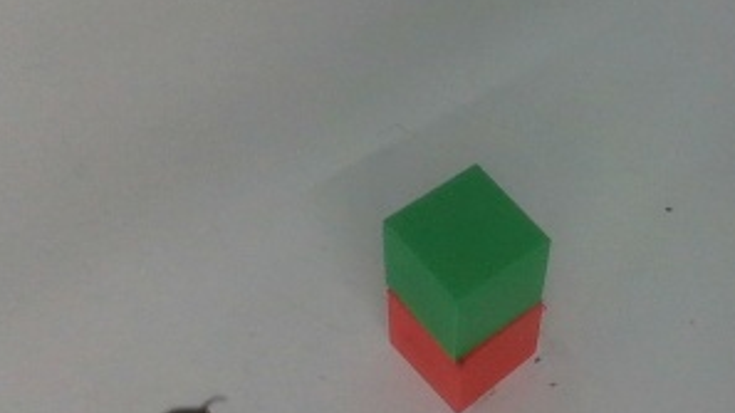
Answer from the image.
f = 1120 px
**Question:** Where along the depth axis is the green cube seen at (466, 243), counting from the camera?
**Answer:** 449 millimeters

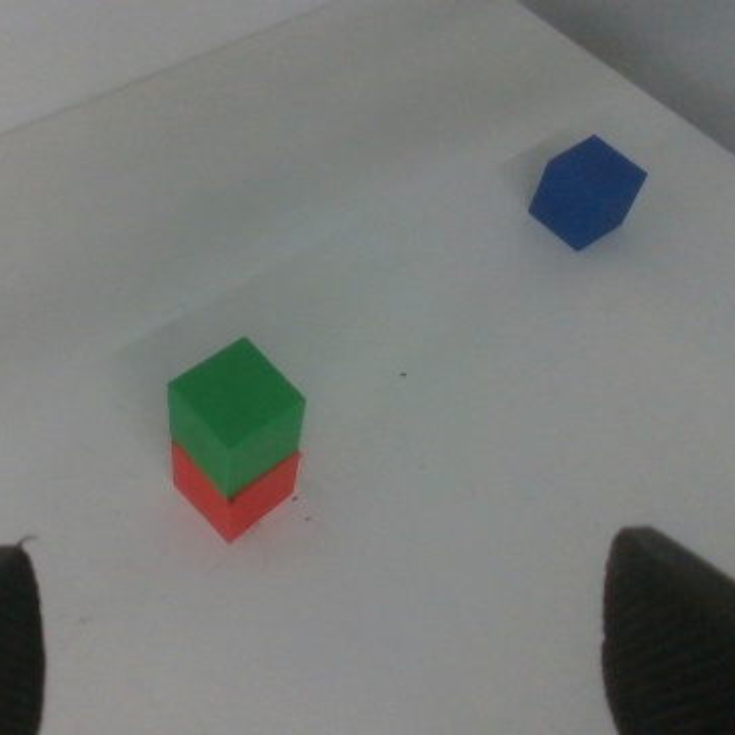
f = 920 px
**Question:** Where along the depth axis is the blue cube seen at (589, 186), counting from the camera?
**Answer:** 639 millimeters

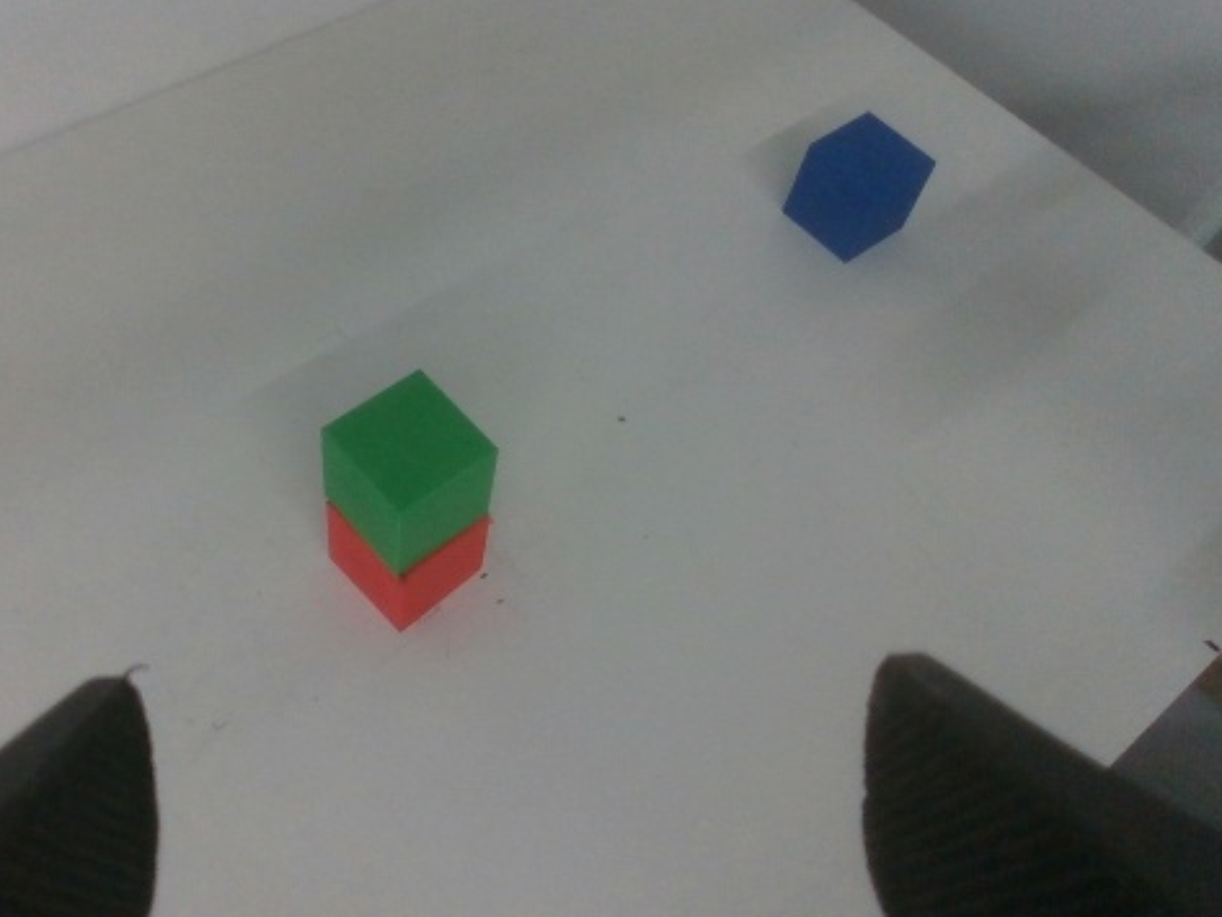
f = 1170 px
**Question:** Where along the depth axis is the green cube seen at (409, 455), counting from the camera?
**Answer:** 444 millimeters

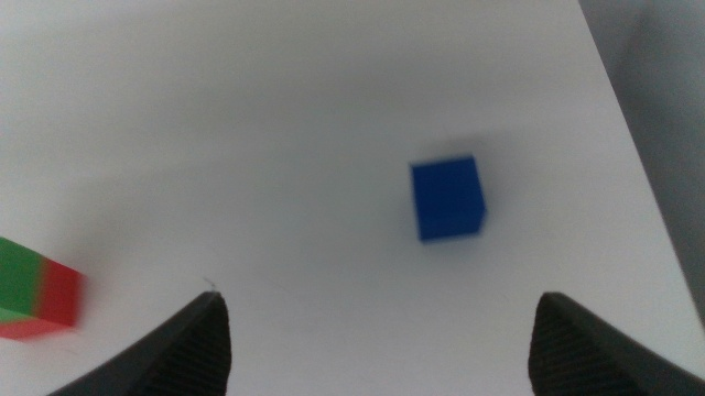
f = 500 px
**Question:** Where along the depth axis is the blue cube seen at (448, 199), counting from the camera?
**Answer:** 356 millimeters

